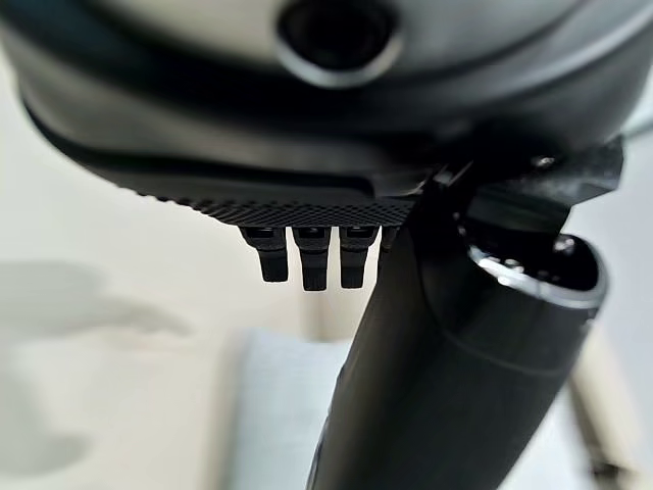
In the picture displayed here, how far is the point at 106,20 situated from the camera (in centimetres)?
3.9

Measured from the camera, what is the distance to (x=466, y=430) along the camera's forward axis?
0.054 metres

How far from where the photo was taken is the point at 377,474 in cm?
7.3

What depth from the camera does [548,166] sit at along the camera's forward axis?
5.3 centimetres

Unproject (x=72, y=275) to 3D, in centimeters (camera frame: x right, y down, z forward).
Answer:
(-22.5, 1.5, 25.9)

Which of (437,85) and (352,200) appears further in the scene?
(352,200)

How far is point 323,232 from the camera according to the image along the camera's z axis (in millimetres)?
124

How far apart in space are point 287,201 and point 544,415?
7.1cm

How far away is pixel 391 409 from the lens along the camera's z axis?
64 mm

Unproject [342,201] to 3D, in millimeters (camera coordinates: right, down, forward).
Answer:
(0, -13, 70)

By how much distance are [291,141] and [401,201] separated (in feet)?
0.097

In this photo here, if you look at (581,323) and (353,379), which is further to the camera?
(353,379)

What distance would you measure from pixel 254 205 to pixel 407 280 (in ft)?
0.136

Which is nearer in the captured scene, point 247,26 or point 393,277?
point 247,26

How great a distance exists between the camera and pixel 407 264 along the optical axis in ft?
0.197

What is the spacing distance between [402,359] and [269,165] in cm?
4.6

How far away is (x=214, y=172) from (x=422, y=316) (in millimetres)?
49

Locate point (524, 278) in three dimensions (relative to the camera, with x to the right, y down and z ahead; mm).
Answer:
(27, 3, 45)

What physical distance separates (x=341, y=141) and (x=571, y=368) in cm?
5.5

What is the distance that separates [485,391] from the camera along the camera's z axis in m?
0.050

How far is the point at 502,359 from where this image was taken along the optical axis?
4.7cm
